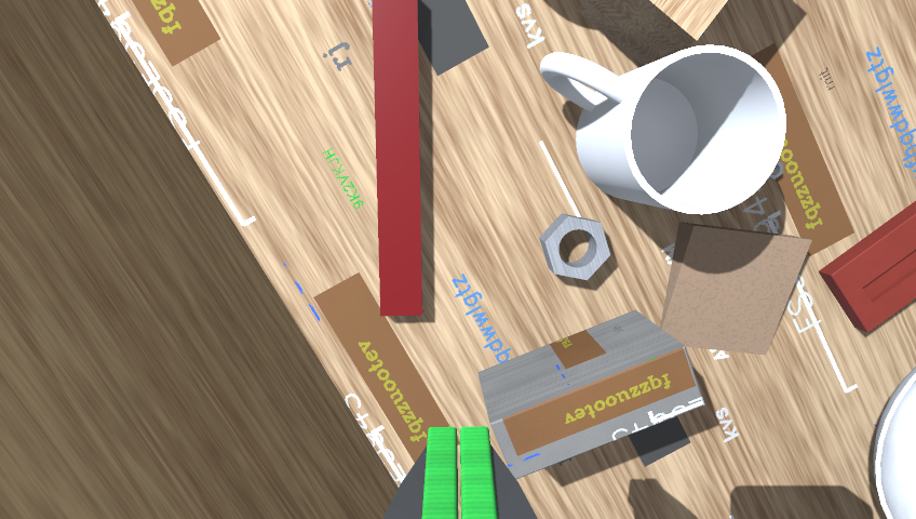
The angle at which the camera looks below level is 80°.
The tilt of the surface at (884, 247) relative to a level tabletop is 1°.
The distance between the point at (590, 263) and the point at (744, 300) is 10 centimetres.
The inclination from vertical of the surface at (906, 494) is 56°.
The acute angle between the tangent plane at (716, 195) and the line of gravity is 0°.
